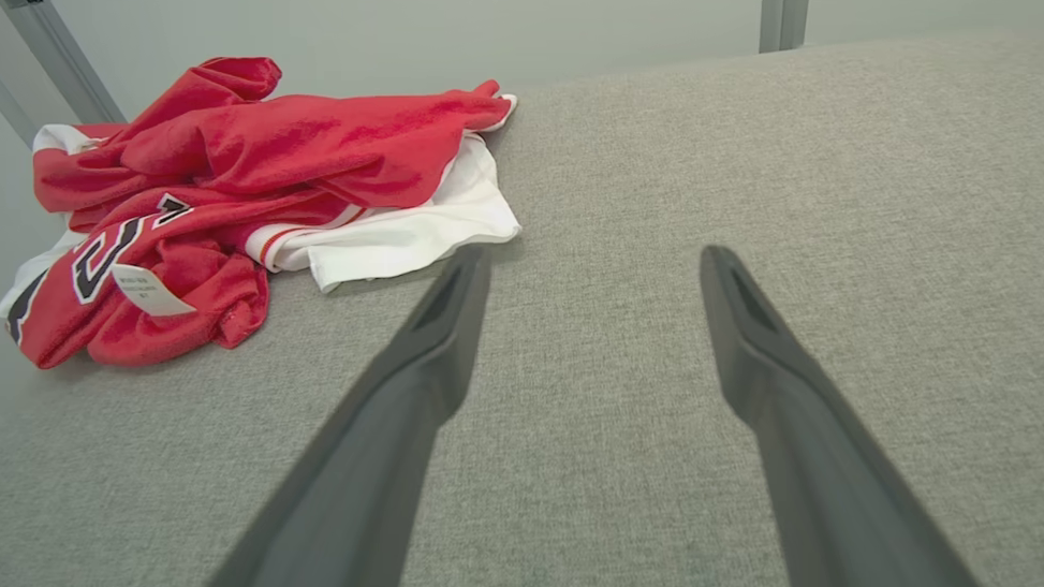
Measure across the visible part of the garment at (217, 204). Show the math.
True span ≈ 28.6 cm
Opposite edges: (14, 284), (497, 96)
Apparent span = √((497 − 14)² + (284 − 96)²) = 518 px
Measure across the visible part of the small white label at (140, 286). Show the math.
True span ≈ 3.1 cm
Opposite edges: (115, 264), (174, 315)
Apparent span = √((174 − 115)² + (315 − 264)²) = 78 px
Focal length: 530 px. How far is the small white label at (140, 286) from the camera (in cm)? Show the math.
Depth = focal length × true span / apparent span = 530 × 3.1 / 78 = 21.1 cm
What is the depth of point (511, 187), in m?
0.30
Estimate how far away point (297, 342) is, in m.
0.23
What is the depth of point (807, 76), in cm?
35.9
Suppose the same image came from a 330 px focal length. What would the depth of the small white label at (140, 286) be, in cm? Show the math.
Depth = focal length × true span / apparent span = 330 × 3.1 / 78 = 13.1 cm
